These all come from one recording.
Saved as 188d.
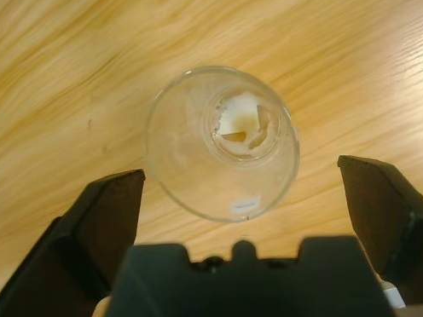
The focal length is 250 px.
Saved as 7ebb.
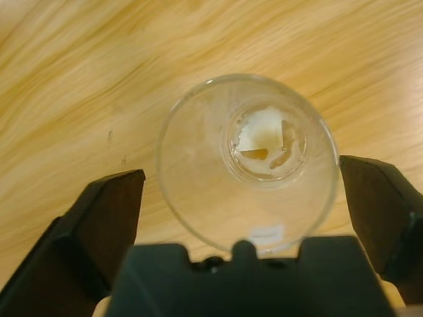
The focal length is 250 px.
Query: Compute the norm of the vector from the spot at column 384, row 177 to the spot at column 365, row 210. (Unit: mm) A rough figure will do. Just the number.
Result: 17
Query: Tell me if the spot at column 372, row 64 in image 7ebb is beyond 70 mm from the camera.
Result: Yes
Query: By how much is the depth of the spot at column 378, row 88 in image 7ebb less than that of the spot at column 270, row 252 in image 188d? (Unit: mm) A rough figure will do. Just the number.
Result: 77
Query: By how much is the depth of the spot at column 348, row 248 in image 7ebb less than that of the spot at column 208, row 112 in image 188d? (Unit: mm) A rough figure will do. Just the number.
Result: 145
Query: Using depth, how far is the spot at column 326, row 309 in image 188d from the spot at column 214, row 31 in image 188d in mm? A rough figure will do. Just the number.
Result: 180
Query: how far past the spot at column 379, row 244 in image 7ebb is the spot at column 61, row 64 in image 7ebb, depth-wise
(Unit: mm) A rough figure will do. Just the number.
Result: 136
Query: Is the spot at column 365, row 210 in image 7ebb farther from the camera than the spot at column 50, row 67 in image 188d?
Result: No
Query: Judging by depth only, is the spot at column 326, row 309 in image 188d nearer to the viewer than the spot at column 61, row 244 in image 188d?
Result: Yes
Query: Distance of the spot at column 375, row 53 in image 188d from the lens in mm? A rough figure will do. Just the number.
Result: 157
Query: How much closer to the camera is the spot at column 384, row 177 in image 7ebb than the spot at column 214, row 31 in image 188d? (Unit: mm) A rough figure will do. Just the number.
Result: 102
